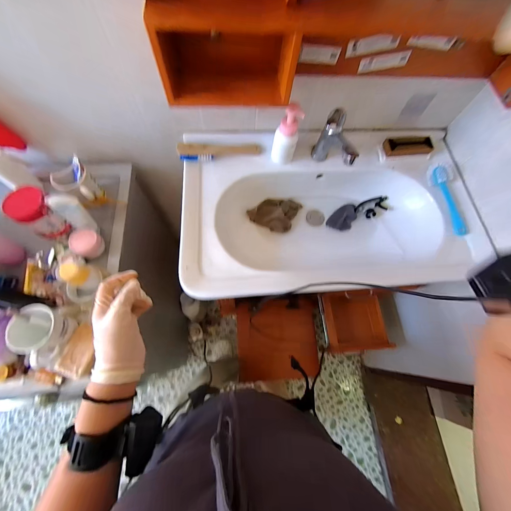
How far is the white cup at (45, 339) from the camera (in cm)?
48.6
